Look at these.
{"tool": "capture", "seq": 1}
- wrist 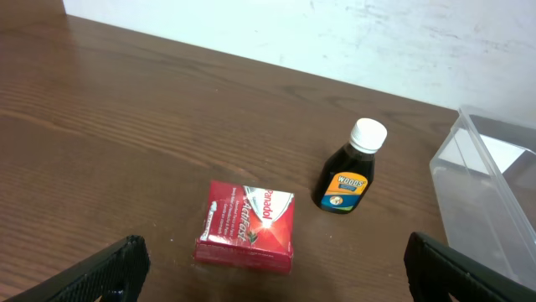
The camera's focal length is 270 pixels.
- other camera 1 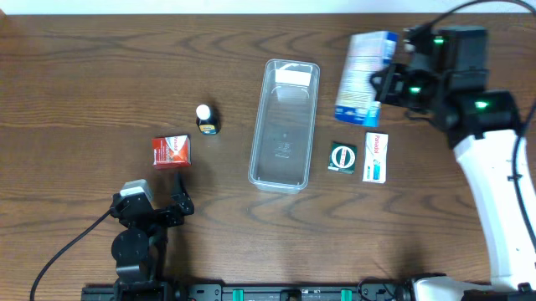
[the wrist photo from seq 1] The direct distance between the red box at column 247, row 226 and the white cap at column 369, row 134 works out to 13.8 centimeters.
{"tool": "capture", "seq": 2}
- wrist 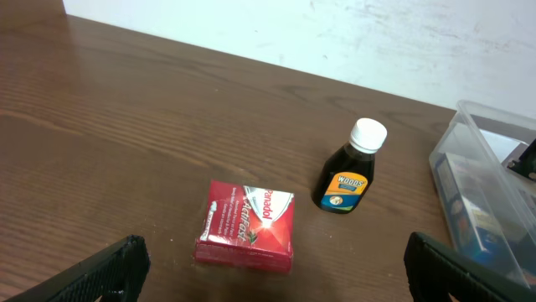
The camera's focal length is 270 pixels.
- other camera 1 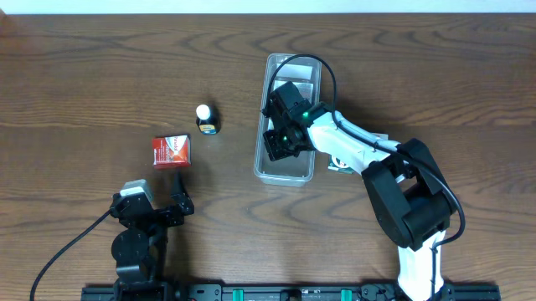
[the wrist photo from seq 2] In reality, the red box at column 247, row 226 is 7.7 centimeters wide.
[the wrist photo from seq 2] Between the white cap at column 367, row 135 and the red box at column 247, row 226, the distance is 13.6 centimeters.
